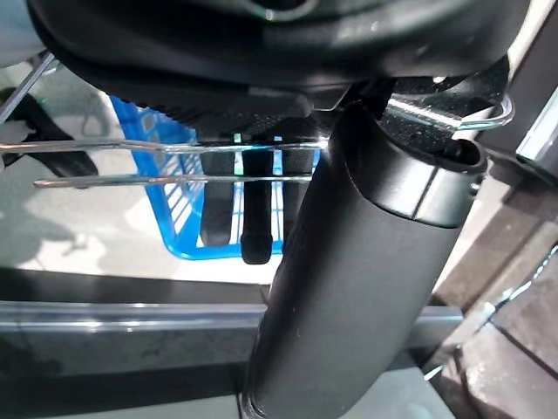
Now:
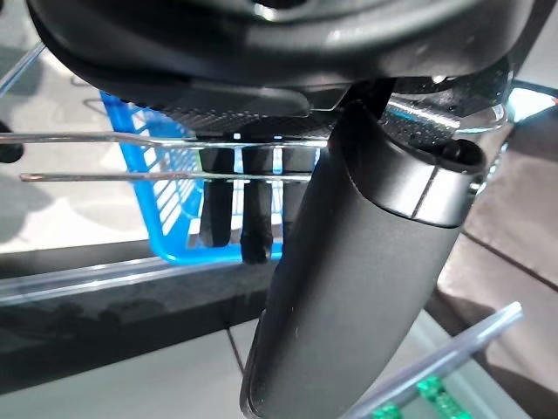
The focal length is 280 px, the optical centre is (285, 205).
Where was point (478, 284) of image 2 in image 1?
[515, 394]
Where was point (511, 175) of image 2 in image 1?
out of view
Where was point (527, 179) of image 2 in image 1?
out of view
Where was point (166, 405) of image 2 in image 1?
out of view
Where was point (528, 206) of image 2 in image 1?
out of view
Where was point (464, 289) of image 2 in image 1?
[498, 397]
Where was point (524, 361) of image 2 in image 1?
out of view
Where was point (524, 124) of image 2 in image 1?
out of view
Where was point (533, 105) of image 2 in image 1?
out of view
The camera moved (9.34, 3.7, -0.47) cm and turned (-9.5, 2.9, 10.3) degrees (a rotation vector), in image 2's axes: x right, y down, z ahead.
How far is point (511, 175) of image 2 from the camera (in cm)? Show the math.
In image 1: out of view, so can't triangulate
Estimated depth ≈ 105.0 cm
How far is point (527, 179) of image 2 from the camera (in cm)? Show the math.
In image 1: out of view, so can't triangulate
Estimated depth ≈ 101.0 cm
